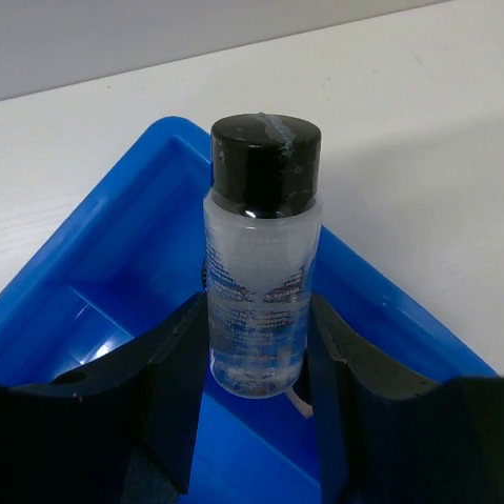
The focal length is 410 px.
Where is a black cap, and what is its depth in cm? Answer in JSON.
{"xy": [263, 153], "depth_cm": 9.7}
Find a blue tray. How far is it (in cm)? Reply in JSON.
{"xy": [121, 263], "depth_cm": 23.9}
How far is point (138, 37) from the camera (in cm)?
24.4
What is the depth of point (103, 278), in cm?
22.9
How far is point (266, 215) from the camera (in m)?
0.10
